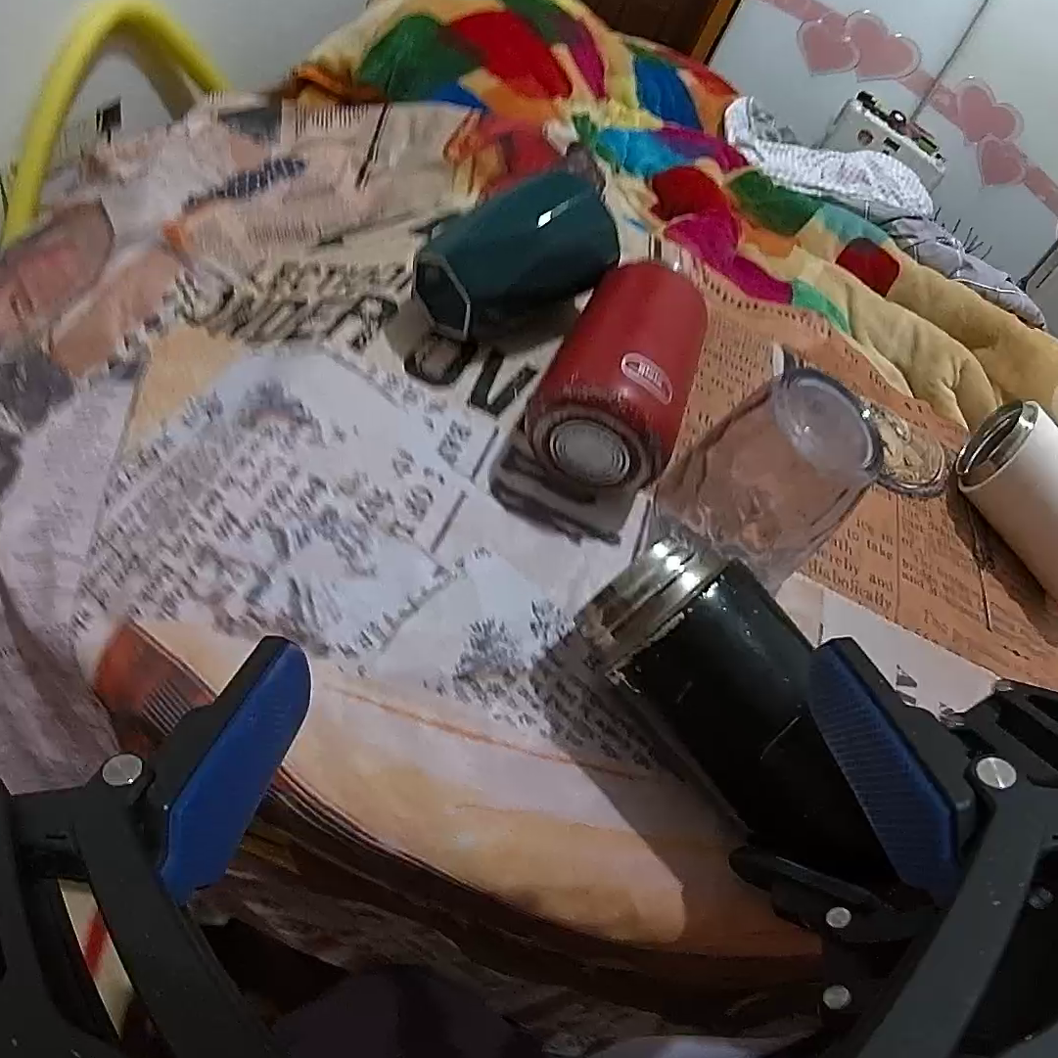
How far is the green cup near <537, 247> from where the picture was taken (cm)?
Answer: About 25.7 cm.
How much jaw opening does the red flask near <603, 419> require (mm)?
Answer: roughly 55 mm
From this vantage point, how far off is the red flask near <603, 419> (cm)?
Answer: 22.0 cm from the camera.
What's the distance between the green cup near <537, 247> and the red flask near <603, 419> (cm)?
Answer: That's roughly 9.3 cm.
